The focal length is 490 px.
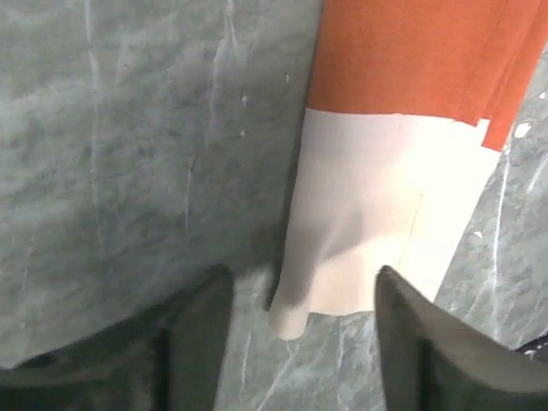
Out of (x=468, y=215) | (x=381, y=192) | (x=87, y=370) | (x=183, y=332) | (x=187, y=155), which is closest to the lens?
(x=87, y=370)

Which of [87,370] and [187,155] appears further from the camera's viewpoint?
[187,155]

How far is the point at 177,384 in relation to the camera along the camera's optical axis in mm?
100

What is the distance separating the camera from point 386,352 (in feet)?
0.418

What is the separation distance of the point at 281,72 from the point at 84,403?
0.322ft

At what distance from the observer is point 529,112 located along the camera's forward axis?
183 millimetres

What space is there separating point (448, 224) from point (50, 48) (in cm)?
13.9

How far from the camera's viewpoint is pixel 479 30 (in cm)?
14.1

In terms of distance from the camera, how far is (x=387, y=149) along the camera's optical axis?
145 mm

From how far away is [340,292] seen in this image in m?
0.173

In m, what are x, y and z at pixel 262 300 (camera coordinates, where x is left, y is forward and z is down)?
(0.003, 0.165, 0.032)

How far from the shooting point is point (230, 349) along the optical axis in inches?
6.63

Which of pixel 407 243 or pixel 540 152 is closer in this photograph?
pixel 407 243

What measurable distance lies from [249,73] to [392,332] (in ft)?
0.250

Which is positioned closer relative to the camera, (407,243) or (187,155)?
(187,155)

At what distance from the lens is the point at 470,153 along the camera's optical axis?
16.2 cm

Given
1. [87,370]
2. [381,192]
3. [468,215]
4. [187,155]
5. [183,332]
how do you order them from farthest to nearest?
1. [468,215]
2. [381,192]
3. [187,155]
4. [183,332]
5. [87,370]

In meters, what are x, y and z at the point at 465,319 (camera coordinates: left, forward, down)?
(-0.093, 0.225, 0.055)

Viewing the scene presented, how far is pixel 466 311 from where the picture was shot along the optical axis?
22.2 cm

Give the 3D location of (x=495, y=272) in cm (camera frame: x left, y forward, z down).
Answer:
(-10.5, 21.9, 3.2)

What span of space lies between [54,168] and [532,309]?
240mm

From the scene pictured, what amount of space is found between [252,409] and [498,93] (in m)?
0.146

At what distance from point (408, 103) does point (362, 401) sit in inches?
5.57
